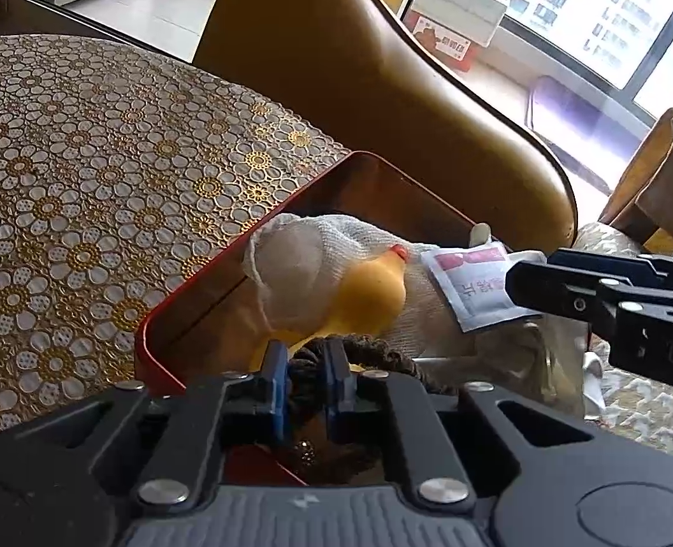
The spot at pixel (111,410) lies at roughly 0.08 m from the camera.
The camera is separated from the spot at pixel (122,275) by 0.25 m.
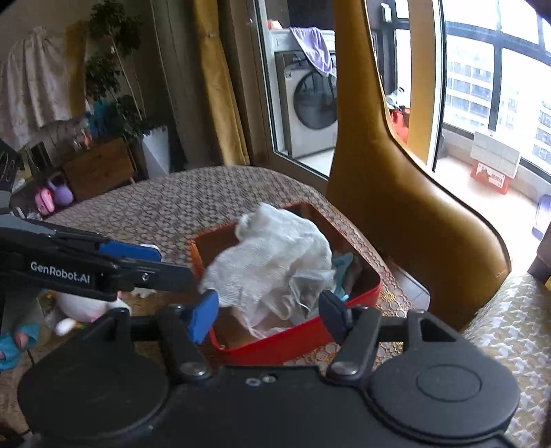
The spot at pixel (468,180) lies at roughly 1.50 m from the camera.
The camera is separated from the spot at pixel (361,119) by 0.63 m.
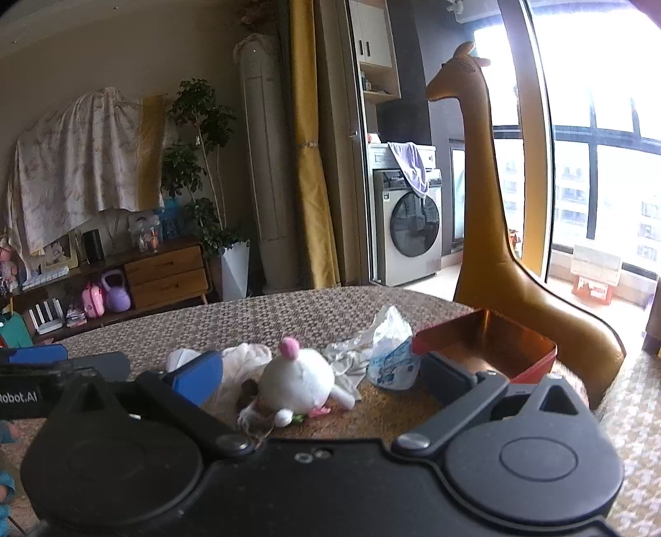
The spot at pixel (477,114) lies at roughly 0.76 m from the camera.
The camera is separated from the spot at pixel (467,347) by 0.52 m.
